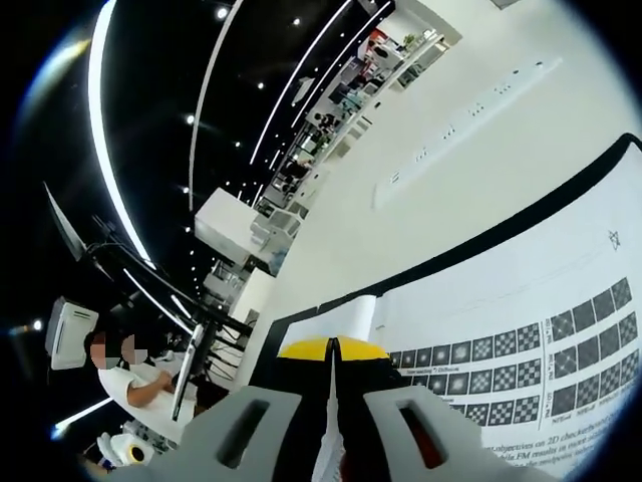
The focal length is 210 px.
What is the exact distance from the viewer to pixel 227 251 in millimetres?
4360

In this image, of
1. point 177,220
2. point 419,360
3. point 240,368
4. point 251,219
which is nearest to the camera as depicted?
point 419,360

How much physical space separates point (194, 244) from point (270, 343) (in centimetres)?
515.2

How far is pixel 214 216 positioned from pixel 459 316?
4815 mm

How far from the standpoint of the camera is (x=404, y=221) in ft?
0.568

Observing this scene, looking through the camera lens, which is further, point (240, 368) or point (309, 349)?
point (240, 368)

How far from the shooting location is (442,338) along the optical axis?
0.072 m

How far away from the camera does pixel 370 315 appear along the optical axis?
0.125m

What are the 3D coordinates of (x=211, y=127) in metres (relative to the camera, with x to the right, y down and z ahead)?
(-1.974, -1.982, 2.726)

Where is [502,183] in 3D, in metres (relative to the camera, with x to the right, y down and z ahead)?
(0.103, -0.037, 0.091)

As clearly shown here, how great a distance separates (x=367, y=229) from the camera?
232mm

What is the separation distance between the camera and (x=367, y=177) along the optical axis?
0.350 m

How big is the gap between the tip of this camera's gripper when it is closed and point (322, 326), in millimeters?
61

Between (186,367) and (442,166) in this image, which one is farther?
(186,367)

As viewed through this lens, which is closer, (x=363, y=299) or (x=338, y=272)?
(x=363, y=299)

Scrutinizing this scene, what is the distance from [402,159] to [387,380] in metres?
0.259

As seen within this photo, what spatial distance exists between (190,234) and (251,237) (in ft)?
5.296

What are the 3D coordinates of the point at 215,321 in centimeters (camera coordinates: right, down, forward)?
(-31.4, 21.0, 49.6)

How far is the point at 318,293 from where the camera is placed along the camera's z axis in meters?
0.255

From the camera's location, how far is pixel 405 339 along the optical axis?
89 millimetres

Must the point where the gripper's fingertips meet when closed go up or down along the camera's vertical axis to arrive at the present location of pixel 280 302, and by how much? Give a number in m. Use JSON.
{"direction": "down", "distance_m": 0.050}

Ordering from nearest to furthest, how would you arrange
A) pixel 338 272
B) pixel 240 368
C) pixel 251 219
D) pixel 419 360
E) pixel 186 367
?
pixel 419 360 < pixel 338 272 < pixel 186 367 < pixel 240 368 < pixel 251 219

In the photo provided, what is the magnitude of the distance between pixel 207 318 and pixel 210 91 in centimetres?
320.2

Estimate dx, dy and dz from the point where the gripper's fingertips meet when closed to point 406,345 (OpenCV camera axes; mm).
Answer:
(32, -15, -40)

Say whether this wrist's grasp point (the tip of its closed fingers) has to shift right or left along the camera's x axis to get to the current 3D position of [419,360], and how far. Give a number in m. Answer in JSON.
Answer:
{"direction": "right", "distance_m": 0.034}

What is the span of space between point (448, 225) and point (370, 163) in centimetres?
30.0

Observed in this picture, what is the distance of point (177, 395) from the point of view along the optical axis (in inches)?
11.36
